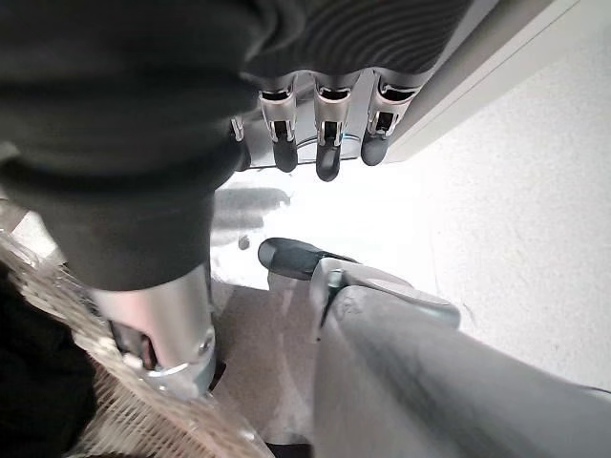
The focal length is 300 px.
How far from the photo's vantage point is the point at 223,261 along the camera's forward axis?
58.3 cm

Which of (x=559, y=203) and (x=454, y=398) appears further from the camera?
(x=559, y=203)

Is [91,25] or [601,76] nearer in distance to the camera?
[91,25]

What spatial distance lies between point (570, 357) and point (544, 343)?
62 mm

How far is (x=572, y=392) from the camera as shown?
0.122 m

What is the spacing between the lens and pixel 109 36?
0.044 metres

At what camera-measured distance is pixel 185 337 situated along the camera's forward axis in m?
0.105

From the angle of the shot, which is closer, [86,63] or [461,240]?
[86,63]

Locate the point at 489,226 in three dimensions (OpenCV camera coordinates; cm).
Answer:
(39.4, -3.4, 60.2)

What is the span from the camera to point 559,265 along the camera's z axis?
0.606 meters

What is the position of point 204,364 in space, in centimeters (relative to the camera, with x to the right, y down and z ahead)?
(-3.5, 4.9, 12.2)

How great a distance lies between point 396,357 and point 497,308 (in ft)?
1.867

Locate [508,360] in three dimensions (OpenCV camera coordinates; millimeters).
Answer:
(100, 54, 139)

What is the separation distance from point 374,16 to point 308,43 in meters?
0.016

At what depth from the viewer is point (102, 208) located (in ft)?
0.199

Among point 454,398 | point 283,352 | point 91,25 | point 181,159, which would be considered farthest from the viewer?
point 283,352

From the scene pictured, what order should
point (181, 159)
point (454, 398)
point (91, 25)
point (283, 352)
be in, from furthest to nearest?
point (283, 352), point (454, 398), point (181, 159), point (91, 25)

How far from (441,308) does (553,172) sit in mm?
615

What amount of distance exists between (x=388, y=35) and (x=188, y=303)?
0.304 ft

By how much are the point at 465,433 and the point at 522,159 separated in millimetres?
696

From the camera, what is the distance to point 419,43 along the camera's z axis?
3.07 inches

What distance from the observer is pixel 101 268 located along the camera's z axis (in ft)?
0.251

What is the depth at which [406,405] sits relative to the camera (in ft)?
0.420
